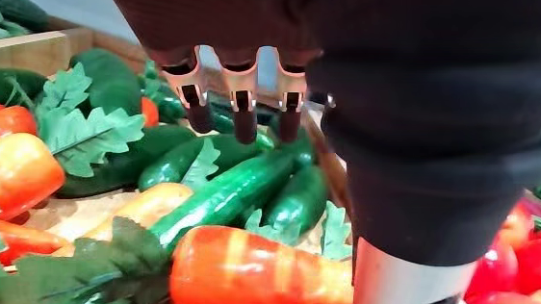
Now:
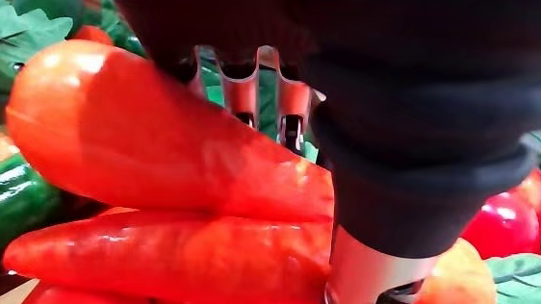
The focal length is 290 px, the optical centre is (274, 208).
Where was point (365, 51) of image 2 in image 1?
on the gripper
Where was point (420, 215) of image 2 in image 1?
on the gripper
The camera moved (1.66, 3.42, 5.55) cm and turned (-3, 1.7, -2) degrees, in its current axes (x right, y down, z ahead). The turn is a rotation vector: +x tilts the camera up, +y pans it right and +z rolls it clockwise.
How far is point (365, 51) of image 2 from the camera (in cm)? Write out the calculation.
Match in image 1: it moves with the camera, so can't triangulate
Depth ≈ 4.8 cm
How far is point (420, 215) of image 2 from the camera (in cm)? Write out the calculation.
Match in image 1: it moves with the camera, so can't triangulate
Depth ≈ 5.9 cm
